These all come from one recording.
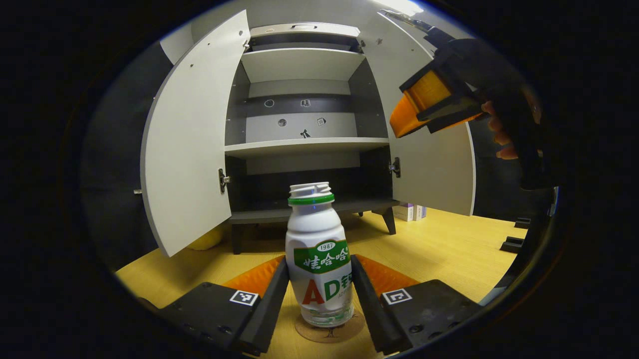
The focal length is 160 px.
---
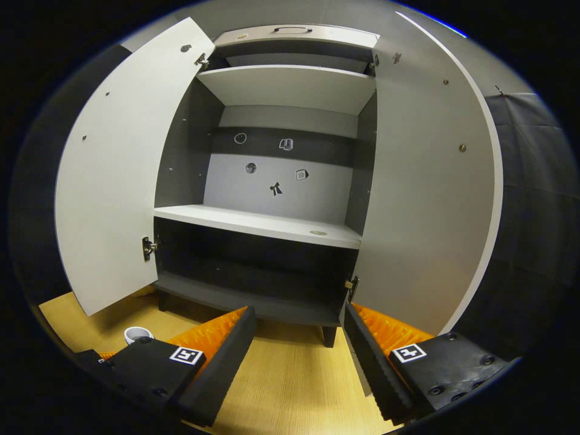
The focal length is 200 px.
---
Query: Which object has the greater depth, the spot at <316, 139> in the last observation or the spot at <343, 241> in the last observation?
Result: spot at <316, 139> in the last observation
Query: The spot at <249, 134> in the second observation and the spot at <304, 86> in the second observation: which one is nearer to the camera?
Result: spot at <304, 86> in the second observation
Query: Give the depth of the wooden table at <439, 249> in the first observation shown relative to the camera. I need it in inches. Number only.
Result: 12.0
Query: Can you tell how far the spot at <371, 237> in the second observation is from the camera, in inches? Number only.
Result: 12.4
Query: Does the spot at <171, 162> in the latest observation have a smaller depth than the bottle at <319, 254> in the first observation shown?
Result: no
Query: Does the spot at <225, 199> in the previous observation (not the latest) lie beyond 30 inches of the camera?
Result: no
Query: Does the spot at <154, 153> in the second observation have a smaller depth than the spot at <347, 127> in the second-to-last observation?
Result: yes
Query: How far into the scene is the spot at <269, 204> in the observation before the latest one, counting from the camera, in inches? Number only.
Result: 21.2
